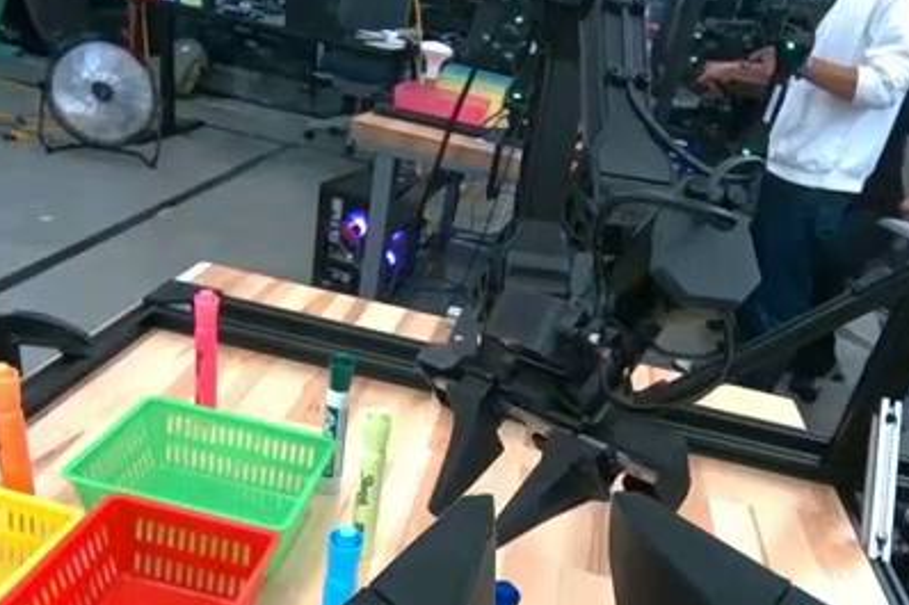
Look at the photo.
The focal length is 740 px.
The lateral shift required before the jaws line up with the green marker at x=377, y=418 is 85 millimeters to the left.
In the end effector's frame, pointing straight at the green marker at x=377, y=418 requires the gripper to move down.
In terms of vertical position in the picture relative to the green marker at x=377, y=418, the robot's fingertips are further down.
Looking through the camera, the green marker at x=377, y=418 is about 483 millimeters away.
